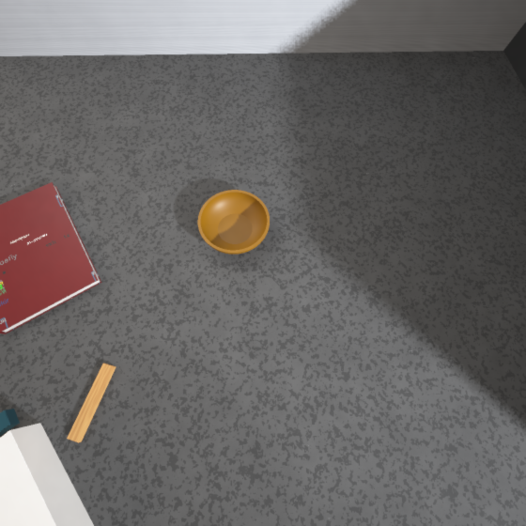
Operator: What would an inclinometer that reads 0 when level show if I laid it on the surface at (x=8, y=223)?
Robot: ~0°
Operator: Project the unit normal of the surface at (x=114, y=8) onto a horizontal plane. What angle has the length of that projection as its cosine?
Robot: ~0°
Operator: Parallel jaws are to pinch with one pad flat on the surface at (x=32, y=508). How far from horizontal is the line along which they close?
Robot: ~90°
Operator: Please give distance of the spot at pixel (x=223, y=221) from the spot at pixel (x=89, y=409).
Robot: ~13.4 in
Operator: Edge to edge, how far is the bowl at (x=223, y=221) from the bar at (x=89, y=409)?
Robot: ~8.8 in
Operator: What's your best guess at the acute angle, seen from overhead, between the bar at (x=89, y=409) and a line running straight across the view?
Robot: ~73°
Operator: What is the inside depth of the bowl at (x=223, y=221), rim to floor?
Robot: ~1.2 in
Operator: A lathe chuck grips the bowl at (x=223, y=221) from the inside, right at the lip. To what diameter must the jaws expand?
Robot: ~4.3 in
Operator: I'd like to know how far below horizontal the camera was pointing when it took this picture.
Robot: ~69°
